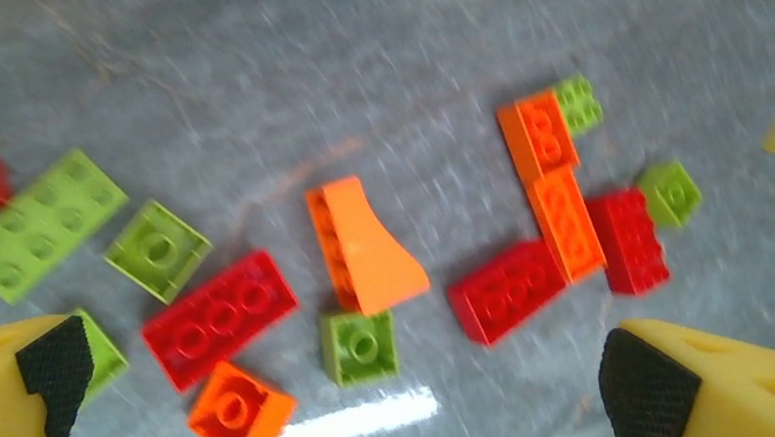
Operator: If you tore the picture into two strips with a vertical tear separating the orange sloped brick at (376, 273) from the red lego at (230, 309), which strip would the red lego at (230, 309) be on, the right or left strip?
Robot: left
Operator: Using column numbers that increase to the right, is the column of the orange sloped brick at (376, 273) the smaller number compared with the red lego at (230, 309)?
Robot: no
